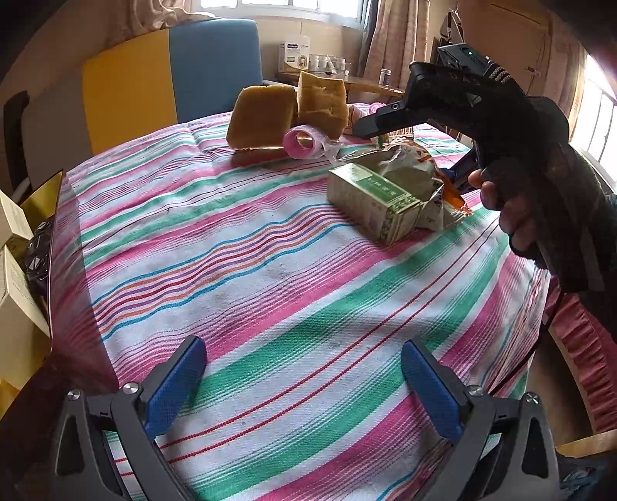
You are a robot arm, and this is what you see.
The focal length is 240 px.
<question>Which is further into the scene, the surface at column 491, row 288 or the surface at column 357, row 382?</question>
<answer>the surface at column 491, row 288</answer>
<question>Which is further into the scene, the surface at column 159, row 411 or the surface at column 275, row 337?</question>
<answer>the surface at column 275, row 337</answer>
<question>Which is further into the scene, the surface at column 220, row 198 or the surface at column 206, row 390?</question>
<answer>the surface at column 220, row 198</answer>
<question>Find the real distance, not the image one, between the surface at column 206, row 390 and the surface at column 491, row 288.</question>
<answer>7.7 inches</answer>
